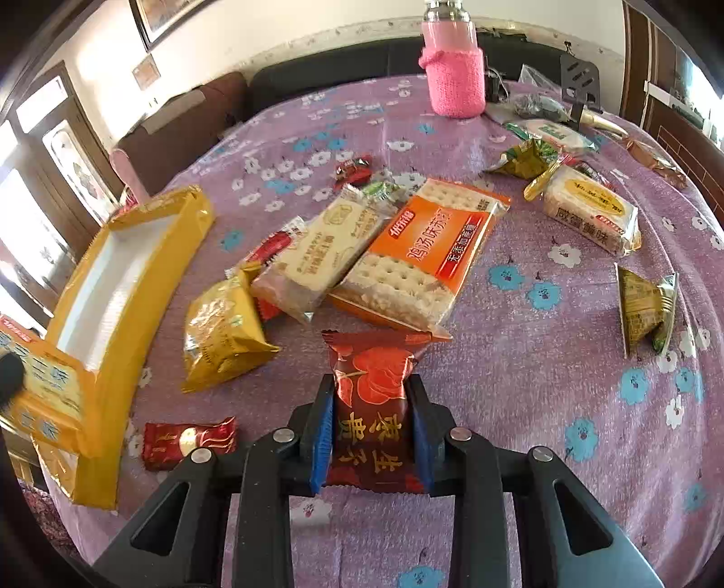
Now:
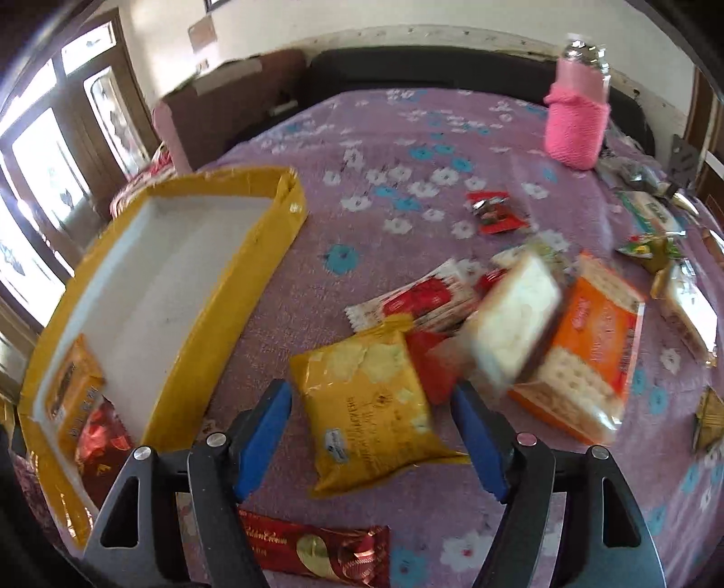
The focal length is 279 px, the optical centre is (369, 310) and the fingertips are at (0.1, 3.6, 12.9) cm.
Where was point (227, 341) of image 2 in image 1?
[154, 313]
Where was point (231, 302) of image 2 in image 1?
[152, 287]
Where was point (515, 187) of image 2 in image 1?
[380, 147]
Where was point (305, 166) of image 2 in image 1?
[220, 180]
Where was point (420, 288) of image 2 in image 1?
[270, 241]
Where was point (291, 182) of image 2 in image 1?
[195, 194]
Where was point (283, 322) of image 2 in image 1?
[191, 292]
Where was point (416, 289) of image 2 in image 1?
[267, 242]
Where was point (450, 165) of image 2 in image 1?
[326, 147]
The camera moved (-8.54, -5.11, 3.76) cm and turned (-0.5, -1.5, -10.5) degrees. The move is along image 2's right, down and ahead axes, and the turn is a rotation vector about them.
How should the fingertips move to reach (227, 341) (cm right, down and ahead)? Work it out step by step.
In image 1: (154, 313)
Lens distortion: too large to triangulate
Estimated depth: about 14.6 cm
Right of the camera: about -8.2 cm
Down from the camera: about 1.8 cm
From the fingertips = (right, down, depth) - fingertips = (-8.2, 1.8, 14.6) - (0.1, 3.6, 12.9) = (-8.3, -1.8, 1.7) cm
Is that point where the fingertips would close? no
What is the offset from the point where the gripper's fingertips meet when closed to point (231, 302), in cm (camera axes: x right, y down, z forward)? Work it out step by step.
In image 1: (152, 287)
Lens distortion: too large to triangulate
Estimated depth: about 14.2 cm
Right of the camera: about -7.7 cm
Down from the camera: about -0.5 cm
From the fingertips = (right, down, depth) - fingertips = (-7.7, -0.5, 14.2) - (0.1, 3.6, 12.9) = (-7.8, -4.1, 1.3) cm
Is that point where the fingertips would close? no
